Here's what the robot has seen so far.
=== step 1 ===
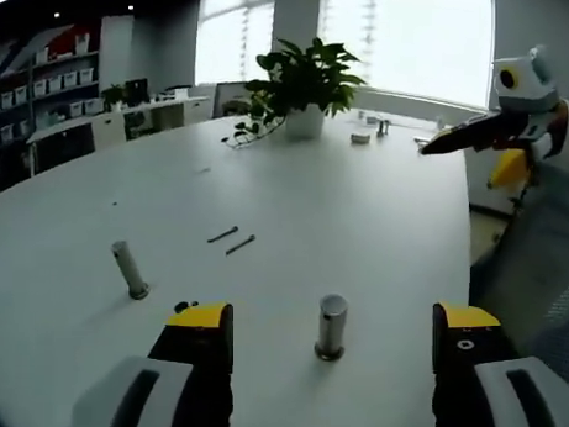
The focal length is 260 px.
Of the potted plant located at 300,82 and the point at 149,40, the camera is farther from the point at 149,40.
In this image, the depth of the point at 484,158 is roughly 1.8 m.
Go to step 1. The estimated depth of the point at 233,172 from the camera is 0.6 m.
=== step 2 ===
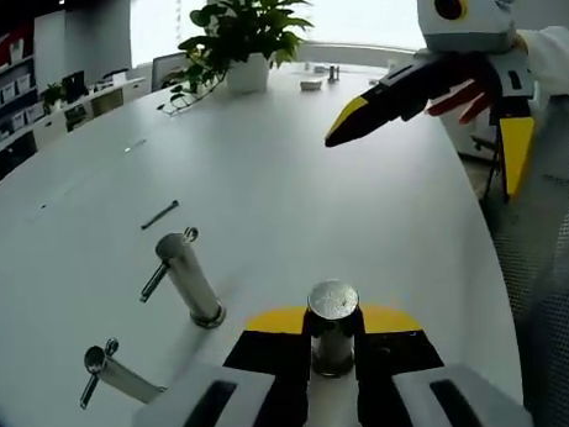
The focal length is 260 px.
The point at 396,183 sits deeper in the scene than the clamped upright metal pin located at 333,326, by 0.2 m.
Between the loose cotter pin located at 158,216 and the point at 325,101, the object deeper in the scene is the point at 325,101.
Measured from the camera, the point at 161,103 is 0.8 m away.
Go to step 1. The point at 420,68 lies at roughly 1.9 m from the camera.
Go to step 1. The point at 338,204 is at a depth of 0.5 m.
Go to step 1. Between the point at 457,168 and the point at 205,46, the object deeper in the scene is the point at 205,46.
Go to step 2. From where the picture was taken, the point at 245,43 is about 0.6 m away.
